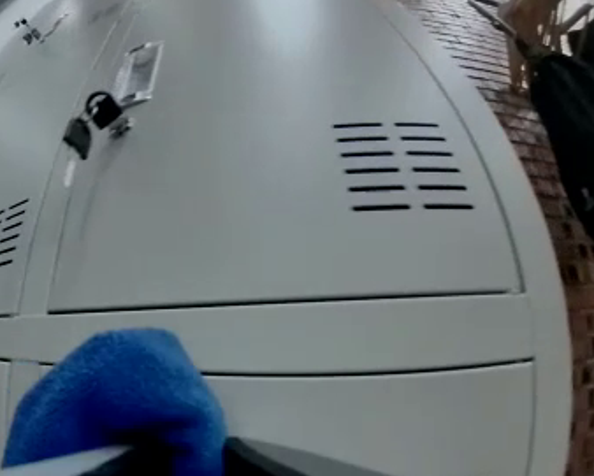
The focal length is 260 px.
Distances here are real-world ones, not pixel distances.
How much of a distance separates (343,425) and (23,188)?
28.3cm

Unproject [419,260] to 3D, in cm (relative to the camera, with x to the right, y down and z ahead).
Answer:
(5.5, 0.8, 12.6)

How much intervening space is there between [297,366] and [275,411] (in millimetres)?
21

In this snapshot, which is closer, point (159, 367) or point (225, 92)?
point (159, 367)

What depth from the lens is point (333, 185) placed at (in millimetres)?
142

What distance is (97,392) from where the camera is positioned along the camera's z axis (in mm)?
59

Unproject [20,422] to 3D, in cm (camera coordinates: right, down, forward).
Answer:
(-9.3, 6.2, 4.3)

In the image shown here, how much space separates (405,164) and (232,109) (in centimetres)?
10.6

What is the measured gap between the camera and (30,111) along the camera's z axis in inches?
8.19

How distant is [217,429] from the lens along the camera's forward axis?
3.04 inches

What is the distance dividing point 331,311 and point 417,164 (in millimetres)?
93

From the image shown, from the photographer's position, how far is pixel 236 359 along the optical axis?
0.10 metres

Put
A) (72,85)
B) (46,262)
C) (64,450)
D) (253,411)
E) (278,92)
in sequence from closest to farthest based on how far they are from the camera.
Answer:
1. (64,450)
2. (253,411)
3. (46,262)
4. (278,92)
5. (72,85)

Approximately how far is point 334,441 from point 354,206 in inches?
4.11

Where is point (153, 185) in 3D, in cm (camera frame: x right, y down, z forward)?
(-8.1, -3.5, 14.4)

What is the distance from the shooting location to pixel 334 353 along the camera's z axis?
4.17 inches

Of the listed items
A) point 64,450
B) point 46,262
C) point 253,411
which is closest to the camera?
point 64,450

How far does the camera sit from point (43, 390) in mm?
52

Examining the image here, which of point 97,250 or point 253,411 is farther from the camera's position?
point 97,250

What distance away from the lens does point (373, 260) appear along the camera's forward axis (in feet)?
0.41

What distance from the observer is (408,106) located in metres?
0.17

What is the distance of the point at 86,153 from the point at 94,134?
5.8 centimetres

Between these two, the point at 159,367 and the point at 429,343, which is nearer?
the point at 159,367
